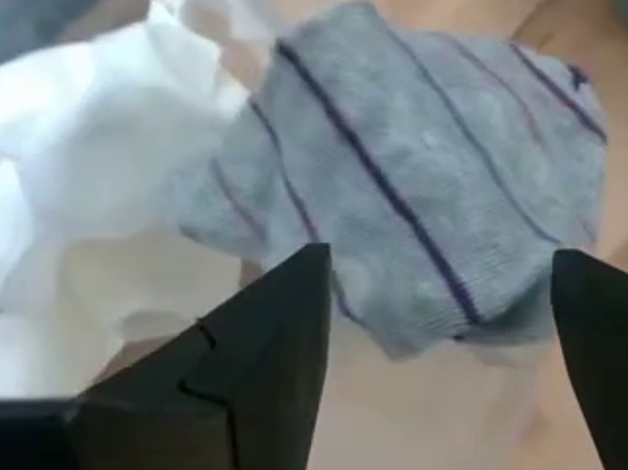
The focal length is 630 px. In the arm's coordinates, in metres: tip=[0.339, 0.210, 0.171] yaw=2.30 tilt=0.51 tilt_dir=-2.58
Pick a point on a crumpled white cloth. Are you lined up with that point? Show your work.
Crumpled white cloth: pixel (80, 187)
Where the gripper would land: (434, 271)
Offset right in the picture ~ -0.093 m
Offset up in the picture ~ 0.023 m
Picture right, in the arm's axes = (cos(yaw), sin(yaw)) = (cos(2.30), sin(2.30)) = (-0.666, 0.746)
Picture up, in the arm's axes = (-sin(yaw), cos(yaw)) = (-0.746, -0.666)
Move = offset right * picture right + offset up * picture up = -0.093 * (-0.666, 0.746) + 0.023 * (-0.746, -0.666) = (0.045, -0.085) m
New position = tip + move = (0.339, 0.210) + (0.045, -0.085) = (0.384, 0.125) m
Distance to move = sqrt(0.045**2 + (-0.085)**2) = 0.096 m
Lined up (within 0.02 m)? 0.096 >= 0.02, so no
